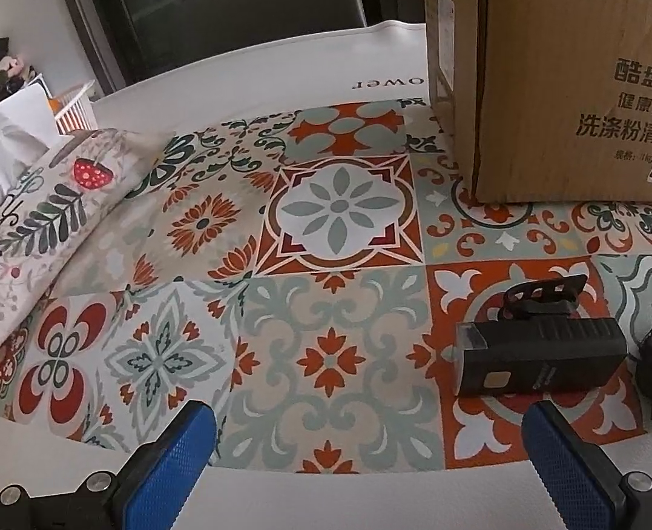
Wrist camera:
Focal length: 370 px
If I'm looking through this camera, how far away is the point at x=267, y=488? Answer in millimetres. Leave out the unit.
131
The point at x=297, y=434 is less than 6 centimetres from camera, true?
no
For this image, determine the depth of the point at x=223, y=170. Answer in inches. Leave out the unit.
11.1
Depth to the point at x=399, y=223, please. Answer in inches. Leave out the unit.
8.2
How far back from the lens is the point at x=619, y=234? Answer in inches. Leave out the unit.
6.7
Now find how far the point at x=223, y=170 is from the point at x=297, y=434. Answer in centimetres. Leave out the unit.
21.3
